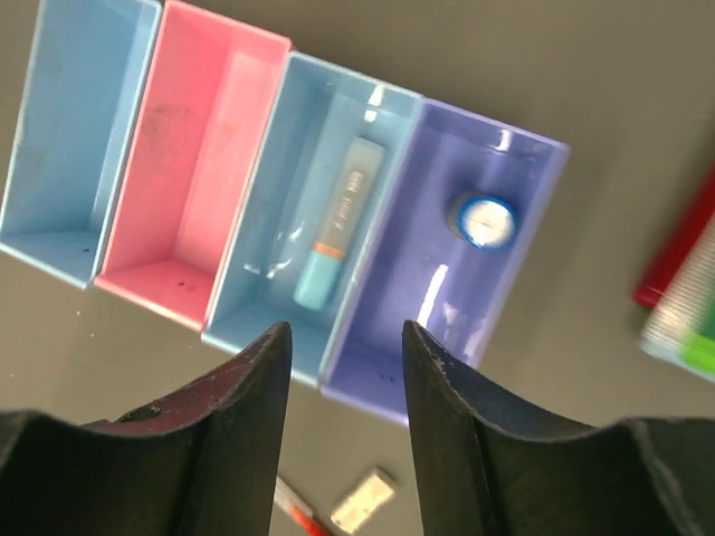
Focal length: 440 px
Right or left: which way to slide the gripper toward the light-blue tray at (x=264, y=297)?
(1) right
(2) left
(2)
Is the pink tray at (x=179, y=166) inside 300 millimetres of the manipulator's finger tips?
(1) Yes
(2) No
(1)
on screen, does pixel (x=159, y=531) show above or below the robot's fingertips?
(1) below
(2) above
(1)
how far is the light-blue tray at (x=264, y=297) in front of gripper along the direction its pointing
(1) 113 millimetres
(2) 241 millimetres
(1)
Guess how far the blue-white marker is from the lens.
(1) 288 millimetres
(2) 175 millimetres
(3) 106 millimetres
(1)
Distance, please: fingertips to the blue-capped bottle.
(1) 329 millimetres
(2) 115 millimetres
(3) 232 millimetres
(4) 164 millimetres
(2)
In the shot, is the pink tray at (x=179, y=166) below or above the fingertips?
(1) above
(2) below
(1)
